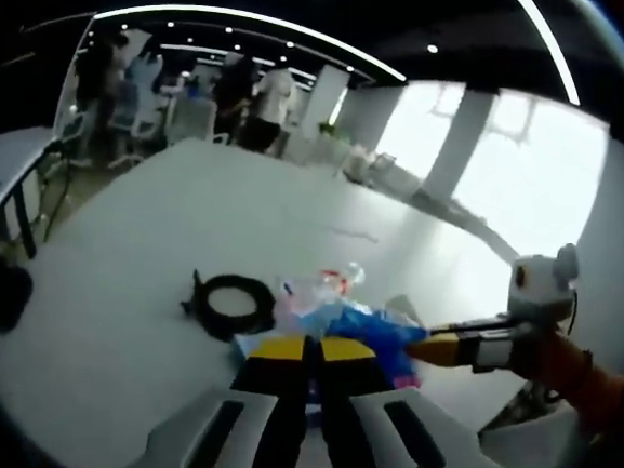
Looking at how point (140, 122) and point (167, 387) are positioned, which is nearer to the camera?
point (167, 387)

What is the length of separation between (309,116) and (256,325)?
562.0cm

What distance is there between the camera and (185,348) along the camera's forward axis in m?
0.196

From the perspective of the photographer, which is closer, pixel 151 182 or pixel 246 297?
pixel 246 297

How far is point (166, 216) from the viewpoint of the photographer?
0.371 m

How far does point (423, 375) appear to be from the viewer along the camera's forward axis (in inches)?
10.66

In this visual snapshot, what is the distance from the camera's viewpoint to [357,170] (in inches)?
127.79

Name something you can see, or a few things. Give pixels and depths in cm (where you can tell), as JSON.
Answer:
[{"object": "blue packet", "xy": [371, 332]}, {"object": "white table", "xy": [171, 211], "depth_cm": 39.2}, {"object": "black ring", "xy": [231, 304]}]

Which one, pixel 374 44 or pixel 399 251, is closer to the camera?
pixel 399 251

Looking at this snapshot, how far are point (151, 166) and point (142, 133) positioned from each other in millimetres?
1906

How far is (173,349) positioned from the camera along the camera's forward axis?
0.614ft

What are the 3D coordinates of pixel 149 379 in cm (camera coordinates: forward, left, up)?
(14.5, 15.6, -13.9)

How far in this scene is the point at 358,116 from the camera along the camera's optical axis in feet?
16.982

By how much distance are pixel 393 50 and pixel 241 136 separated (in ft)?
10.603

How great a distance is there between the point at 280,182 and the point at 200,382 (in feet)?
2.278

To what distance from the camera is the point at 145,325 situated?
0.191 meters

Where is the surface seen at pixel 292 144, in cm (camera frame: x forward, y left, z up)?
(283.1, 25.1, 116.9)

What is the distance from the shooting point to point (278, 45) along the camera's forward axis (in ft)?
13.163
